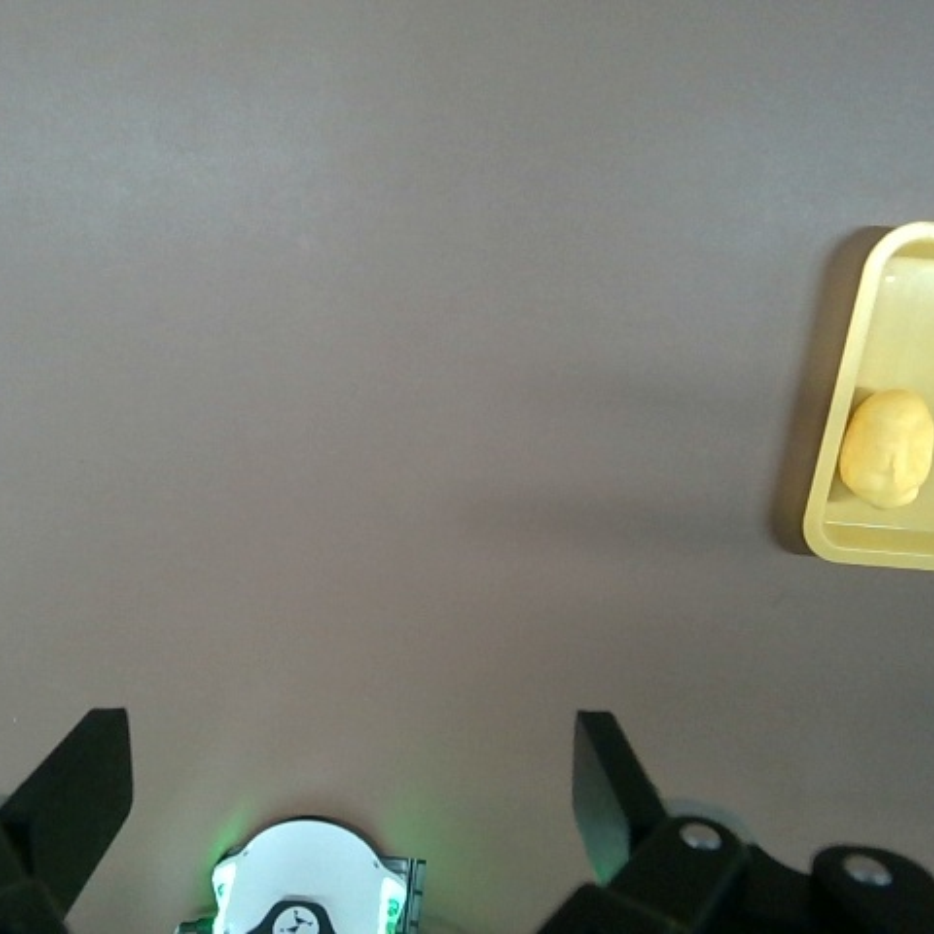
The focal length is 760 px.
To back away from the tray seen at (933, 329), should the gripper move toward the right or left side of the image?
Left.
Would a person facing the camera need to reach to their right to get the potato seen at (890, 436)?
No.
If the image is split into two equal columns numbered 0 and 1 from the left, which holds the potato seen at (890, 436), column 1 or column 0?
Column 1.
